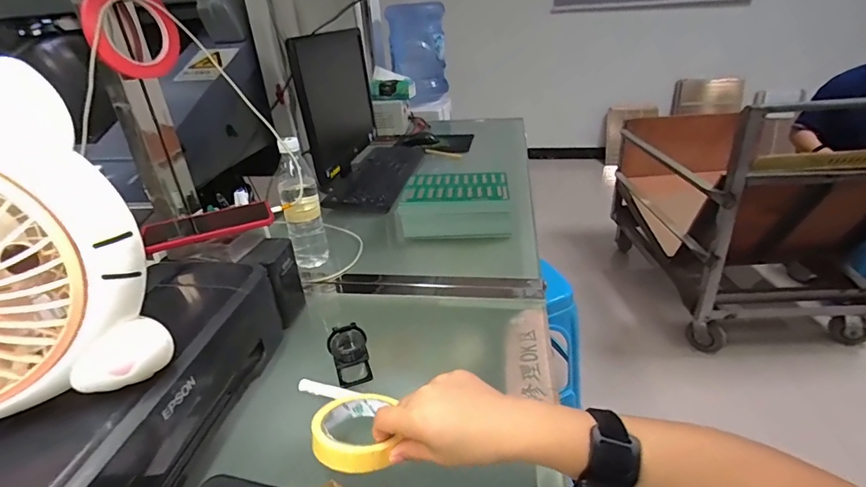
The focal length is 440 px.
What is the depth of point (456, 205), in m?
0.858
